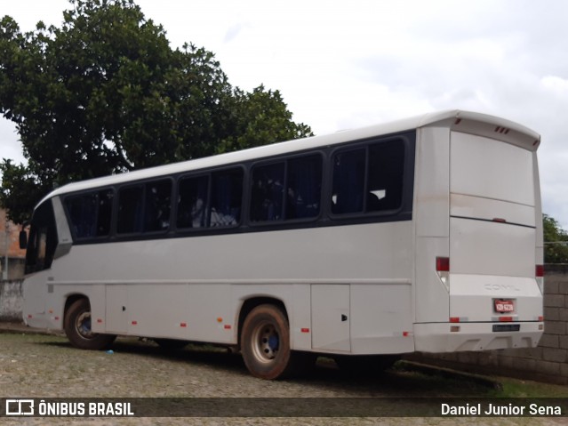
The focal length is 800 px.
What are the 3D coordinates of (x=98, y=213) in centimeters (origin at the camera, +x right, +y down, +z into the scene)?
(-356, 2, 1528)

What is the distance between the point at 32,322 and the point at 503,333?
1061cm

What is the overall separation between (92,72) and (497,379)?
14758 mm

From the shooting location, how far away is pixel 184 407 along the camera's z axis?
27.9 feet

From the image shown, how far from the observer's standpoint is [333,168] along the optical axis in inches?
419

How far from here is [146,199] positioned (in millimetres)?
14077

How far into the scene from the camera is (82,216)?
15.7 metres

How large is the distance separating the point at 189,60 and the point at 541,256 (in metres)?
14.8

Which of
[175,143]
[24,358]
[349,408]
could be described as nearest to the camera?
[349,408]

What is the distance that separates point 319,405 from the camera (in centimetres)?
936

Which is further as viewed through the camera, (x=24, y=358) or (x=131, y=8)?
(x=131, y=8)

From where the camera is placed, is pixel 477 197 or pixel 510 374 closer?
pixel 477 197

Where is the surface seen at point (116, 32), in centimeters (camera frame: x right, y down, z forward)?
(-475, -510, 2253)

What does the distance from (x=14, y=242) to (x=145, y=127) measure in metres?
42.5

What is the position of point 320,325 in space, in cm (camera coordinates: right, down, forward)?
(48, 149, 1052)

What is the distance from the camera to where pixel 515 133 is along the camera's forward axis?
10.6m

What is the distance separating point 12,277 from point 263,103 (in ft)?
125

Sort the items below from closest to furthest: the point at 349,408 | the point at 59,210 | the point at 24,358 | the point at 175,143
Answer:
the point at 349,408, the point at 24,358, the point at 59,210, the point at 175,143

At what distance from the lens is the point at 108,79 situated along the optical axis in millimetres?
22544

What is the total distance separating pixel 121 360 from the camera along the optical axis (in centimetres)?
1312

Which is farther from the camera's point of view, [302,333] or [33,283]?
[33,283]

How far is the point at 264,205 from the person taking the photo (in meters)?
11.6

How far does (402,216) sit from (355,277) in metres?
1.06
